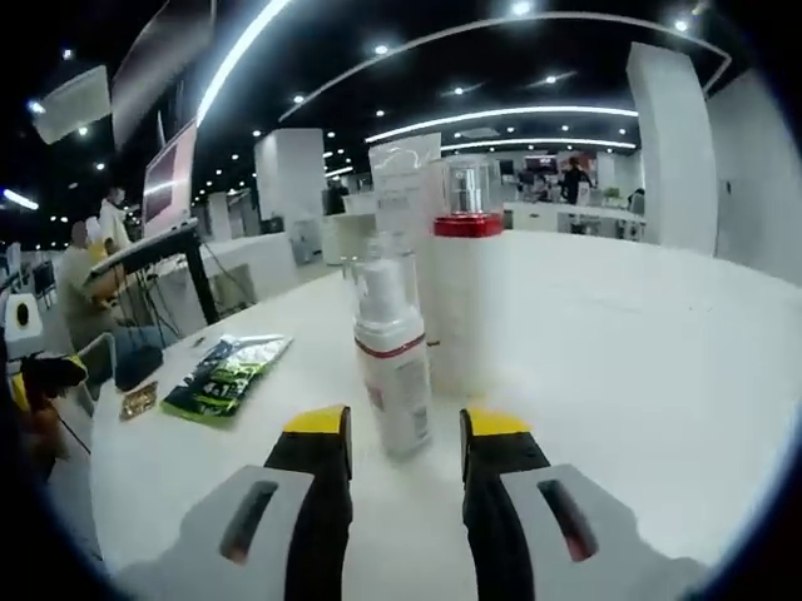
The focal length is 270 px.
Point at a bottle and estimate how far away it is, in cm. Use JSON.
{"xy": [389, 324], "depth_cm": 10.8}
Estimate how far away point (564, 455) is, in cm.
11.9
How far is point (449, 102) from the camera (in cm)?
364.7
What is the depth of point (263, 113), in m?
2.98
